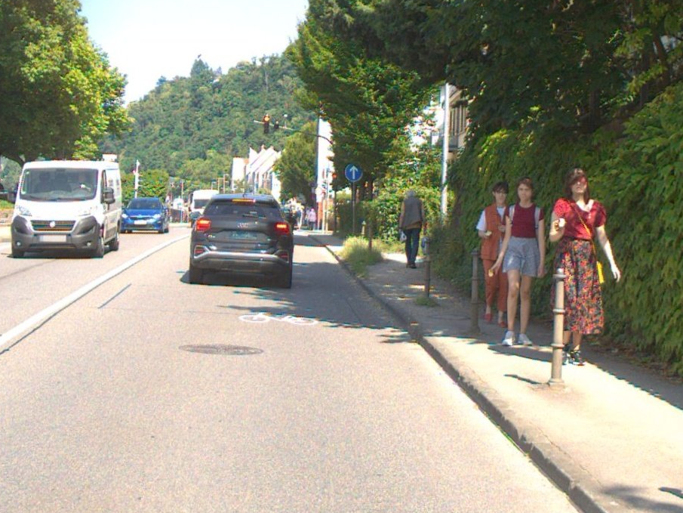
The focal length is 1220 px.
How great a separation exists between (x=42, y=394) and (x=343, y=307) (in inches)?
334

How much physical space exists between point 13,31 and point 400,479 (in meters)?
43.3

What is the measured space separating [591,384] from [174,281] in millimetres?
11654

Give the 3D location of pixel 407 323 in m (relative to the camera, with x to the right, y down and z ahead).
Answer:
(0.80, 0.78, 15.12)

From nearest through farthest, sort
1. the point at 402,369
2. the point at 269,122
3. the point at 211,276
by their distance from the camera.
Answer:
the point at 402,369 → the point at 211,276 → the point at 269,122

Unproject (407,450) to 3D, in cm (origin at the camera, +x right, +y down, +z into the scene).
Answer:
(40, 113, 757)

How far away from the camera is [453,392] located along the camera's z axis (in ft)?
32.3

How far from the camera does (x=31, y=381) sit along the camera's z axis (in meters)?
9.29

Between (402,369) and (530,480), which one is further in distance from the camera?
(402,369)

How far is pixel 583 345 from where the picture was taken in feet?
36.8

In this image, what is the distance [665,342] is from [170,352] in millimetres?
4575

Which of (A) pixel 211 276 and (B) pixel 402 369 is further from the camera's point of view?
(A) pixel 211 276

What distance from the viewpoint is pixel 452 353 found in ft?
38.1

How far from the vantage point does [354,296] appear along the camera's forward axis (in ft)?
62.9

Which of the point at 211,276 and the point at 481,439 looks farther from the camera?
the point at 211,276

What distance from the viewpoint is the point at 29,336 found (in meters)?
12.1

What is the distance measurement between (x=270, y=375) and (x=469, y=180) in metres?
11.5

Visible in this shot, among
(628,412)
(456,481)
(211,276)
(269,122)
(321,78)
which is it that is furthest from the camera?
(269,122)

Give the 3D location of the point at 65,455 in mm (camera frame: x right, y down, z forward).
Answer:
(-1558, 1070, 6846)

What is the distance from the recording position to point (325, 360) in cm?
1141

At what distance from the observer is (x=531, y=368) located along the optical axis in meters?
10.4

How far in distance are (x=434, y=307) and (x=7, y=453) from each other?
33.2 ft

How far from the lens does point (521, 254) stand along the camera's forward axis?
12641 mm
